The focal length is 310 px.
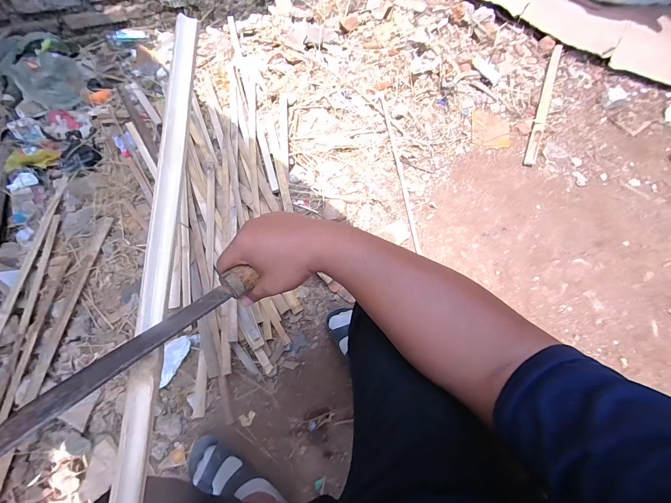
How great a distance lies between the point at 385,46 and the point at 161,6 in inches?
33.48

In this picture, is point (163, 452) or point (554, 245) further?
point (554, 245)

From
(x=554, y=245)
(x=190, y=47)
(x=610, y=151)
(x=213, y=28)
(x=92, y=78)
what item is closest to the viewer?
(x=190, y=47)

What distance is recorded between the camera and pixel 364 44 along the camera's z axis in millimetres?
1174

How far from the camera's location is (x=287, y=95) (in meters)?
1.059

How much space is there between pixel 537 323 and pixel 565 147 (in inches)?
24.93

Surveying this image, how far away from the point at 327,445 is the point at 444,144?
3.090ft

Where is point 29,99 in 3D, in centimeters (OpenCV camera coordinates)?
(-102.0, -50.5, 102.0)

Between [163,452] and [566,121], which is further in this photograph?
[566,121]

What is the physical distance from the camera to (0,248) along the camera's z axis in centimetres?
84.6

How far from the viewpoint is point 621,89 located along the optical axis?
112.7cm

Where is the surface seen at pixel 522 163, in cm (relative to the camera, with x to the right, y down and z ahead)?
(60.2, -28.4, 98.4)

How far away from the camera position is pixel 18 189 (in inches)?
36.38

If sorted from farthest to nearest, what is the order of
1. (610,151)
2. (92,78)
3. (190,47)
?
(92,78) → (610,151) → (190,47)

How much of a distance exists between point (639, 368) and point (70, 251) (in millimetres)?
1471

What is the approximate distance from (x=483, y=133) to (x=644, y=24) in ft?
2.814

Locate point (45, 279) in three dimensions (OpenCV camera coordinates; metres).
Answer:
(-0.757, 0.072, 0.800)

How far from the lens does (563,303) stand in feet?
2.657

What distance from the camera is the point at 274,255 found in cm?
31.1

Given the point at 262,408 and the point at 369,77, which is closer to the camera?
the point at 262,408

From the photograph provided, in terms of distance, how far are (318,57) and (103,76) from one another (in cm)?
79.4

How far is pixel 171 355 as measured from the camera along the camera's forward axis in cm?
72.3

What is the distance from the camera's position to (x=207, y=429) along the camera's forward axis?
0.705 m
